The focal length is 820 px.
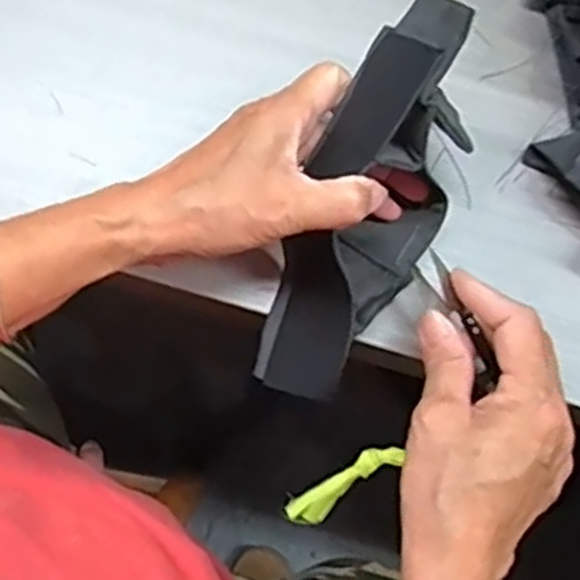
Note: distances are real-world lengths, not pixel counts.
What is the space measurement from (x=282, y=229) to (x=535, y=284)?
0.155 meters

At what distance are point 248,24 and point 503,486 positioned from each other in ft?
0.867

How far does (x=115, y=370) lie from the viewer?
1.130 metres

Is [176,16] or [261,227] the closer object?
[261,227]

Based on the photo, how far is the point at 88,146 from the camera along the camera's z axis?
1.378ft

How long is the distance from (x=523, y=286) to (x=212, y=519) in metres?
0.782

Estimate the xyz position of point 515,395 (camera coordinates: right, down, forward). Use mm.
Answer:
(92, 43, 348)

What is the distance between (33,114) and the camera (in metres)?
0.419

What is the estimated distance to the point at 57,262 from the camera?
0.336 meters

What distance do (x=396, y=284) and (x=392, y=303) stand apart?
0.023 metres

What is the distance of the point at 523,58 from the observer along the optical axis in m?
0.450

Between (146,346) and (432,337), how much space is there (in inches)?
31.21

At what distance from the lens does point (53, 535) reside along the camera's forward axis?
1.073 feet

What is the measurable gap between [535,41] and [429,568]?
0.915ft

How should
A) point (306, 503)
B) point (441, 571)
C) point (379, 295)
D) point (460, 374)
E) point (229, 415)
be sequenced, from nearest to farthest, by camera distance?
1. point (441, 571)
2. point (460, 374)
3. point (379, 295)
4. point (306, 503)
5. point (229, 415)

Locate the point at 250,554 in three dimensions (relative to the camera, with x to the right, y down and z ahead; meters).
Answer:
(-0.053, 0.351, 1.090)

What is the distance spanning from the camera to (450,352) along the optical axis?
37.6 cm

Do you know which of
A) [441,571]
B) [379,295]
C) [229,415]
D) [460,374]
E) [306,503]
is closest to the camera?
[441,571]

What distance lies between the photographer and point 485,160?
439 millimetres

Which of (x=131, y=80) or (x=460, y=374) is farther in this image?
(x=131, y=80)

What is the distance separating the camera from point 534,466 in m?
0.341

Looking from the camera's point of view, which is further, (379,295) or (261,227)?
(379,295)

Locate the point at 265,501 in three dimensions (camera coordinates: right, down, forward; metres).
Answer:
(-0.034, 0.283, 1.103)
